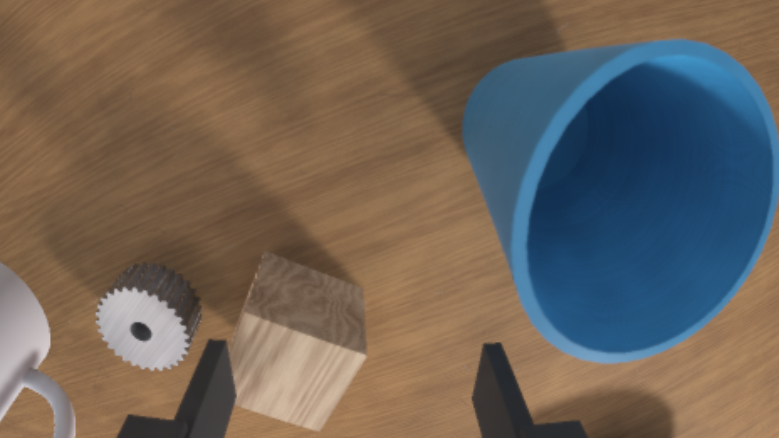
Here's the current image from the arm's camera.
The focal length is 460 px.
(1) Point column 136, row 297: still ahead of the fingertips after they advance 2 inches in the direction they face? (Y/N)
Solution: N
(2) Is the block on the gripper's line, within 0.3 inches? (Y/N)
Solution: N
(3) In the gripper's own frame, what is the left/right and up/down move toward the gear (inches)?
Solution: 2.9 inches to the left, then 0.2 inches up
